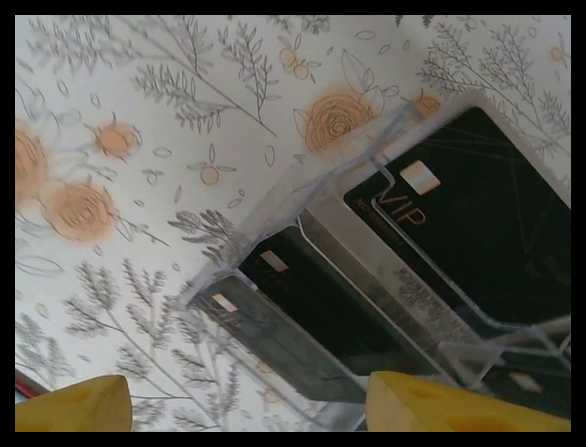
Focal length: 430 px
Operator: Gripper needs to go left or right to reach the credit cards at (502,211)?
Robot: right
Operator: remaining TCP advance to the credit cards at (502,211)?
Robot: 5.7cm
